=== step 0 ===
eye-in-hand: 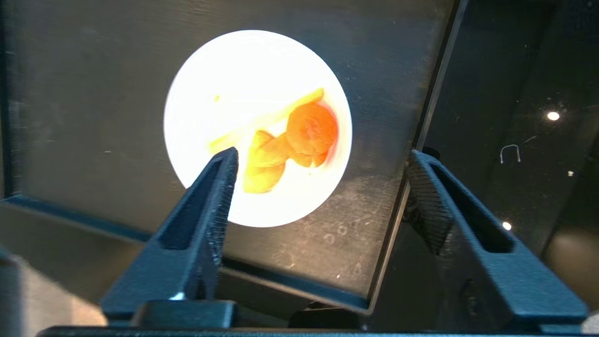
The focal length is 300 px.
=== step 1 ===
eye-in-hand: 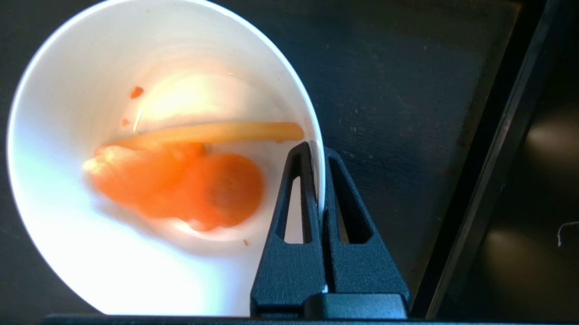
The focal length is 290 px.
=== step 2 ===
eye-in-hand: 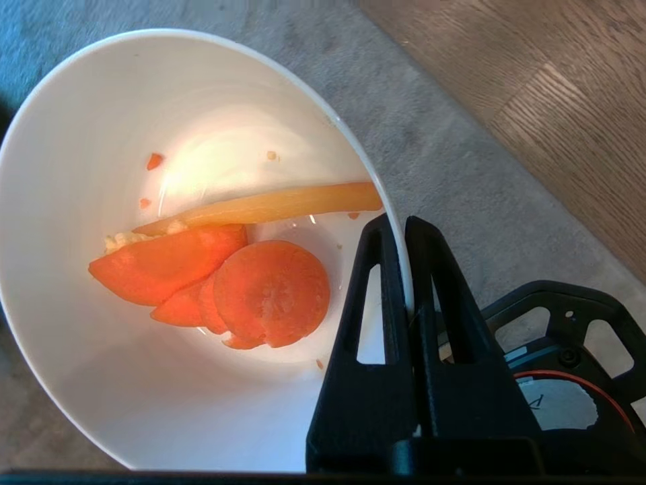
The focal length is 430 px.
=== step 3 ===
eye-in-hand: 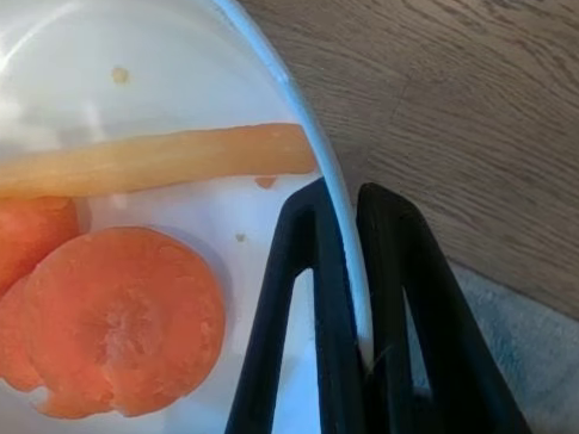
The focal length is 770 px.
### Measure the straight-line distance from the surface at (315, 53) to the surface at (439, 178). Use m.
0.167 m

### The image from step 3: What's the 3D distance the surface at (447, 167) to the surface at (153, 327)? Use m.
0.628 m

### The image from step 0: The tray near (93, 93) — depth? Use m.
0.260 m

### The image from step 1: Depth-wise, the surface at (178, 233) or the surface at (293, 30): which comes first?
The surface at (293, 30)

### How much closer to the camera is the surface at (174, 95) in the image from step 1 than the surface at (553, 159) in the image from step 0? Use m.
0.055 m

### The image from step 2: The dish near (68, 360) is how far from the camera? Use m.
0.139 m

